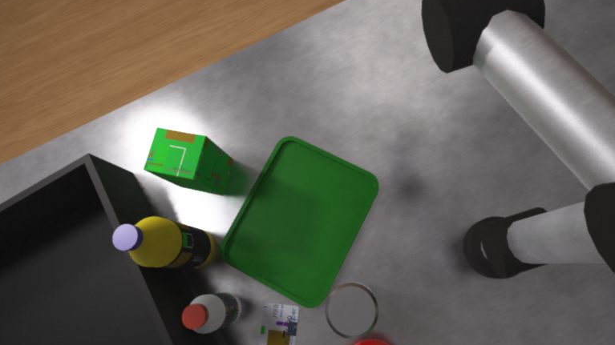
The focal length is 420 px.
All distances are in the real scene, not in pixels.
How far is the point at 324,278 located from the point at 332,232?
0.230 ft

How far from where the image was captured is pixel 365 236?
65.8 centimetres

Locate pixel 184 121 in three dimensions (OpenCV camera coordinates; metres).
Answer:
(-0.213, -0.089, 0.748)

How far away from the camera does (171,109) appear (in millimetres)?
757

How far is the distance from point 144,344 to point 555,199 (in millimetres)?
664

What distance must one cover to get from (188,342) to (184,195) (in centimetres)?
23.6

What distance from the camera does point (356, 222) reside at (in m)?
0.662

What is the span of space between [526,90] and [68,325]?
0.725 metres

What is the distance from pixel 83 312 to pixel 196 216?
0.745 ft

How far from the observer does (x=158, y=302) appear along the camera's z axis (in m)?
0.567

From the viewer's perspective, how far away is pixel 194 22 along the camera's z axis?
1.591 meters

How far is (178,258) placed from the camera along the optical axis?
575 mm

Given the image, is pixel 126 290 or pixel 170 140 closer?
pixel 170 140

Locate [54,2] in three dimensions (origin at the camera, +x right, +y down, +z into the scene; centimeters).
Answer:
(-99.2, -66.7, 170.1)

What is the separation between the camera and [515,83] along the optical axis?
296 mm

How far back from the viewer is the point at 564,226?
34.1cm

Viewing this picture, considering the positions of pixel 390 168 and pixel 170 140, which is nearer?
pixel 170 140

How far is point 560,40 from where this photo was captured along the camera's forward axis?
27.07 inches

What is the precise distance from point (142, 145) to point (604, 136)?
68.1 centimetres

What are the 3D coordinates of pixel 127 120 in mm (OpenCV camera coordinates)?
(-318, -92, 764)
